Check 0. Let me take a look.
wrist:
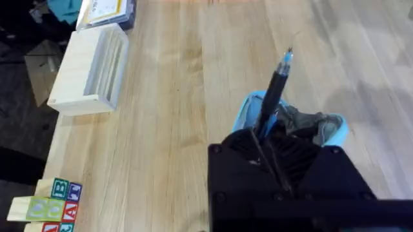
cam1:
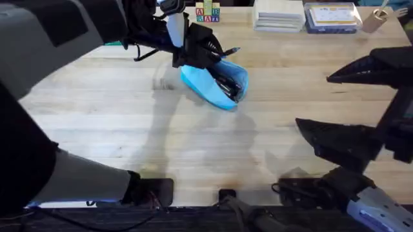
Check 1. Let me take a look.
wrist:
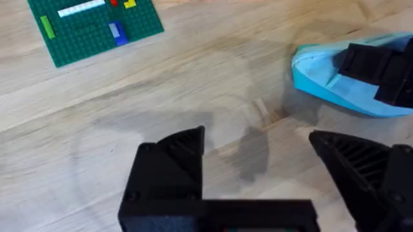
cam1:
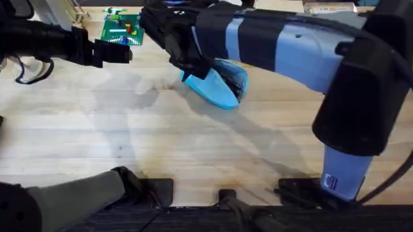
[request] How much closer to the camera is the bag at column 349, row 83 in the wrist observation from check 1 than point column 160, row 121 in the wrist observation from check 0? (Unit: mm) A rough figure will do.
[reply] 81
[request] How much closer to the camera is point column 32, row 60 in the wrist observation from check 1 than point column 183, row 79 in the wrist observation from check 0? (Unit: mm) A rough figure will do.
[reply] 130
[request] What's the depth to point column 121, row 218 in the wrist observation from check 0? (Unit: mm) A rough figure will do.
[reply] 364
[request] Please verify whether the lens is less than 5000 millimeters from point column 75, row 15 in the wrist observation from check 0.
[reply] yep
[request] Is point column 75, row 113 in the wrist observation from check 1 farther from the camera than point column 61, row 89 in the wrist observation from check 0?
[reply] nope
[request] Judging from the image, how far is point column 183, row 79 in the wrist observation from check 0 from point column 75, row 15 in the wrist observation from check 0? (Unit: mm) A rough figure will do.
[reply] 2060
